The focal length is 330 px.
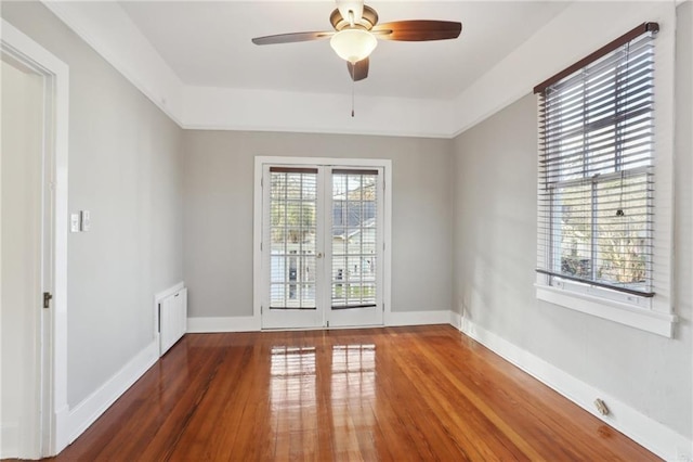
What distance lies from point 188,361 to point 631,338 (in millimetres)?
3480

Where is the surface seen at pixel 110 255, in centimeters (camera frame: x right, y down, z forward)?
(-172, 18, 243)

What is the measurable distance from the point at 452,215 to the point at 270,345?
2773 millimetres

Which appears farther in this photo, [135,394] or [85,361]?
[135,394]

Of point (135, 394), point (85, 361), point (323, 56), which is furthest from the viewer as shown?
point (323, 56)

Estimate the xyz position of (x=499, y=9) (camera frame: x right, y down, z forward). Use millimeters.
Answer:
(1141, -1649, 2469)

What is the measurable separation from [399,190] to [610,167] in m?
2.35

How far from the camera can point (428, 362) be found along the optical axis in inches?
124

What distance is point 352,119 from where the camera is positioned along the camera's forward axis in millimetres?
4109

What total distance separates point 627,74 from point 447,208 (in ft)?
8.08

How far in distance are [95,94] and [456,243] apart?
3.89 metres

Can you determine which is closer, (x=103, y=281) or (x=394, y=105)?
(x=103, y=281)

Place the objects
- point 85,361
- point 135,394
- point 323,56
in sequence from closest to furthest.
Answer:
point 85,361
point 135,394
point 323,56

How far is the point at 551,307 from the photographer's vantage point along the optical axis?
8.81 feet

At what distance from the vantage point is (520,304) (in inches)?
121

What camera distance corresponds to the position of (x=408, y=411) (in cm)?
230

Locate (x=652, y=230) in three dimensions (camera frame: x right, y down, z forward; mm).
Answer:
(1752, -3, 1898)

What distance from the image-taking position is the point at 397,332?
405cm

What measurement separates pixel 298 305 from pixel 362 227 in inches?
49.6

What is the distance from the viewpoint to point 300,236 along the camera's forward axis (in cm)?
411

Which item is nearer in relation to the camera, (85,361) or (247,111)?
(85,361)

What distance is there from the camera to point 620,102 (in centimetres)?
210

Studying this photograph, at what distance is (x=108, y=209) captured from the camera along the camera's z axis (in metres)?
2.39
